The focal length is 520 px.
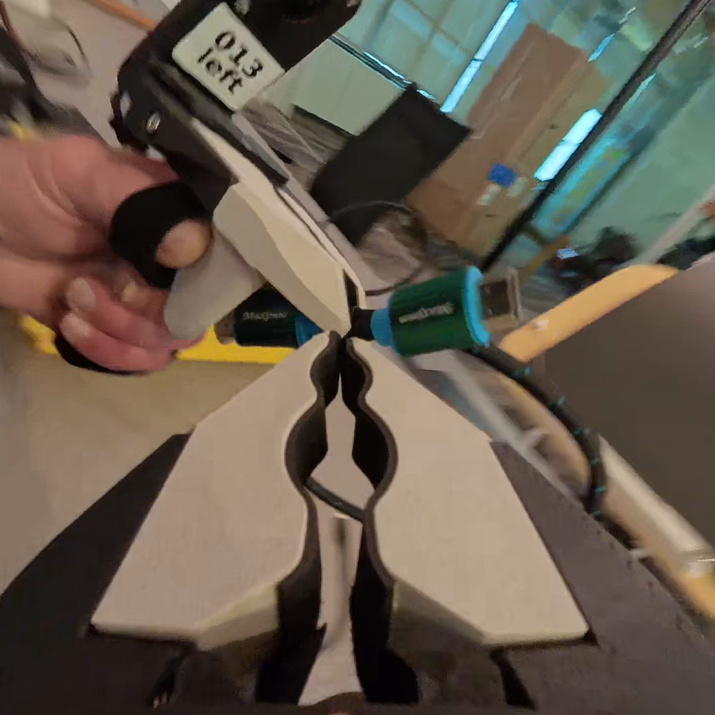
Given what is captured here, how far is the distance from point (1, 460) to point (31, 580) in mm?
341

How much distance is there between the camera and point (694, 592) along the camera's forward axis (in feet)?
1.403

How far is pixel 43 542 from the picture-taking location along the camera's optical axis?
0.315 meters

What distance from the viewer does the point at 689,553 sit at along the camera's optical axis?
0.429m

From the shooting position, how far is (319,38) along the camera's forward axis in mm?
232

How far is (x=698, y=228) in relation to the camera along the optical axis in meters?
5.046

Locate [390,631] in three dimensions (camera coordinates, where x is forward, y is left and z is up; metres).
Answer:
(0.071, -0.004, -0.039)

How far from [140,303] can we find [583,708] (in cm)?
19.4

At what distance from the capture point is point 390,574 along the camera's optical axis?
0.069 m

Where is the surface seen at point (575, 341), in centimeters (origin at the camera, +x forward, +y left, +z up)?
(56.0, -22.7, 1.4)

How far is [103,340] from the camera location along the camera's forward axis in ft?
0.712

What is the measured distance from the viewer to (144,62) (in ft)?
0.647

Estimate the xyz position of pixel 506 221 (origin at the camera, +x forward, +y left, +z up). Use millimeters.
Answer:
(4332, -1185, 1076)

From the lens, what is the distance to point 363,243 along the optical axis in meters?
3.671
